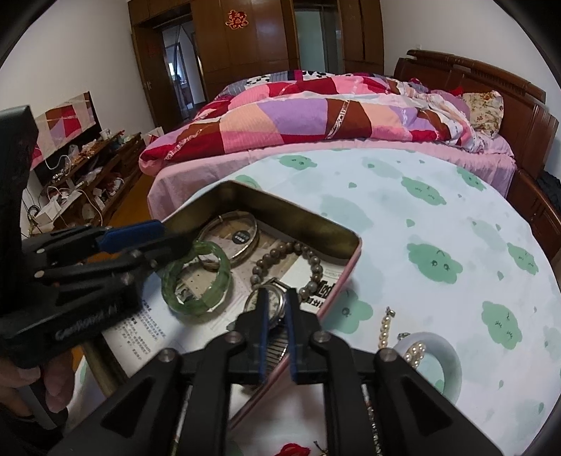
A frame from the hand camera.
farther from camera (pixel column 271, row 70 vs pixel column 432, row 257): Pixel column 271, row 70
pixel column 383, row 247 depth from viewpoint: 195 mm
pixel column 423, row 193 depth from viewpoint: 245 mm
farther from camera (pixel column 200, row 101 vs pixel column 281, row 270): Pixel column 200, row 101
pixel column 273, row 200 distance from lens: 194 mm
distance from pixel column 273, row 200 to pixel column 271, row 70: 3115 mm
